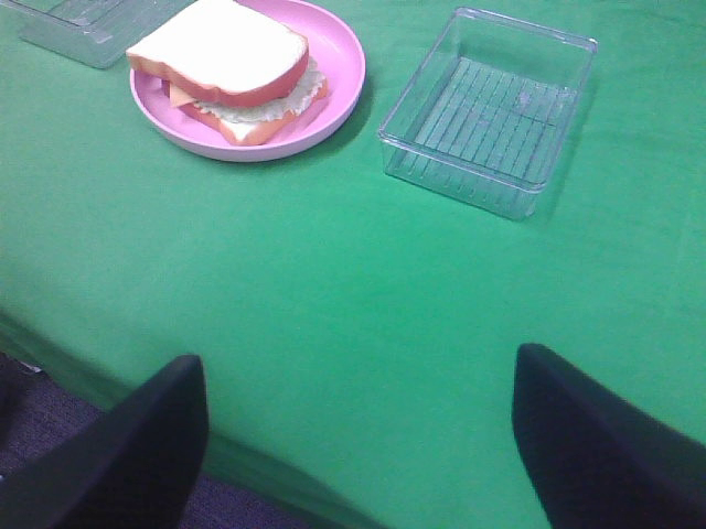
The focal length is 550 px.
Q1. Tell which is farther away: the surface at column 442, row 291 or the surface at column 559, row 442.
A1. the surface at column 442, row 291

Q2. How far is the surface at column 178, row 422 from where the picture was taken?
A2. 10.1 centimeters

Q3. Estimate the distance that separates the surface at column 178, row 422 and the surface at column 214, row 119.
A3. 39.9 centimeters

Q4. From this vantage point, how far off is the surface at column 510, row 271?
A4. 41.0 centimeters

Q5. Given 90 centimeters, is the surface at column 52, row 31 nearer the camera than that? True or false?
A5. true

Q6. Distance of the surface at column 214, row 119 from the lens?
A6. 46.6 centimeters

